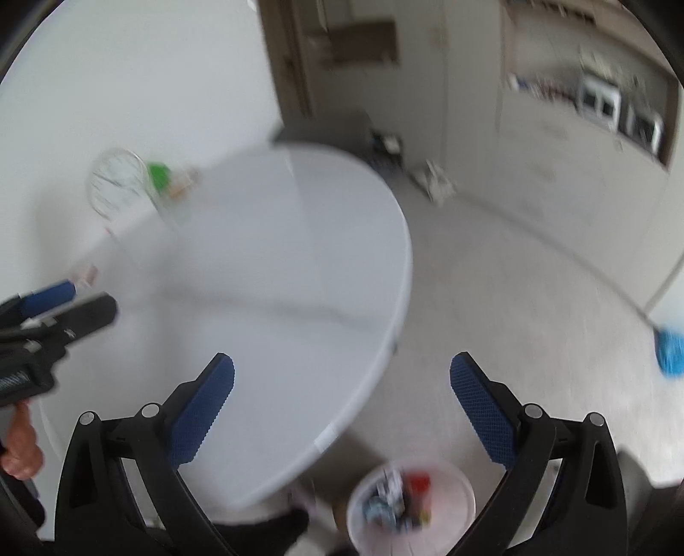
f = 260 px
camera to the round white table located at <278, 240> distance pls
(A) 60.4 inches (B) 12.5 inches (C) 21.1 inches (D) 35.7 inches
(C)
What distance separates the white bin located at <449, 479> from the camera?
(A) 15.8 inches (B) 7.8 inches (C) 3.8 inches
(A)
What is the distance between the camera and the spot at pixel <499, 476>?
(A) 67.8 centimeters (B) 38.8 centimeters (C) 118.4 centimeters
(A)
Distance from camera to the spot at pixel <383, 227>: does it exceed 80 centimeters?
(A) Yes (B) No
(B)
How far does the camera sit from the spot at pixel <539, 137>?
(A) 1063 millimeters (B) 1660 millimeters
(A)
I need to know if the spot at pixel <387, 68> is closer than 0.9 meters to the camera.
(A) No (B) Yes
(A)
